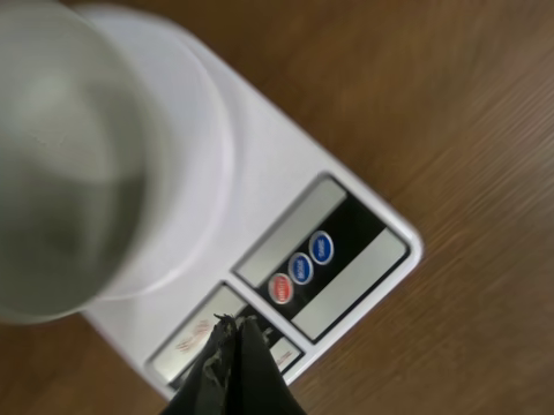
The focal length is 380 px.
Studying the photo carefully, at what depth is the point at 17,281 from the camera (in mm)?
154

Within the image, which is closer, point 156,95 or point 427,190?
point 156,95

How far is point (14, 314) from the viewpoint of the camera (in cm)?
13.5

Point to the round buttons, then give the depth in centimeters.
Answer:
[301,268], 18.3 centimeters

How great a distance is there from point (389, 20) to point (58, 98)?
0.544ft

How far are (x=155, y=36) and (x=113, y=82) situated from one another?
0.095 ft

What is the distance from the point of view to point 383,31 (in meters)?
0.19

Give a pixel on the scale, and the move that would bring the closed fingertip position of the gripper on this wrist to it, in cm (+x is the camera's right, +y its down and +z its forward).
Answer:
(222, 173), offset (-1.6, -4.9, 7.5)

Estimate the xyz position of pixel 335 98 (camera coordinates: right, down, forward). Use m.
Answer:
(0.029, -0.056, 0.194)

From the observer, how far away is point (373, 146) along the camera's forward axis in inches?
7.59

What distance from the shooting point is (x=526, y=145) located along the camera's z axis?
18.2 cm

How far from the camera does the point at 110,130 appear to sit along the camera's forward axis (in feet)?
0.56

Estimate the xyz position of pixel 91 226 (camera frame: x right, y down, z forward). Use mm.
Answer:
(-90, 9, 175)

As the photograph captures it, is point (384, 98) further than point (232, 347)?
Yes

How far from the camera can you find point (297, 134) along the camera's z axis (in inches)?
6.96

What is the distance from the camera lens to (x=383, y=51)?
189mm

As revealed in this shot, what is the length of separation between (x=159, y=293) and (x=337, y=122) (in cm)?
12.7

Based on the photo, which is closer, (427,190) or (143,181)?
(143,181)

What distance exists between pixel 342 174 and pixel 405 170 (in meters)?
0.04

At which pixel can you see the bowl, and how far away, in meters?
(14, 151), 0.177 meters
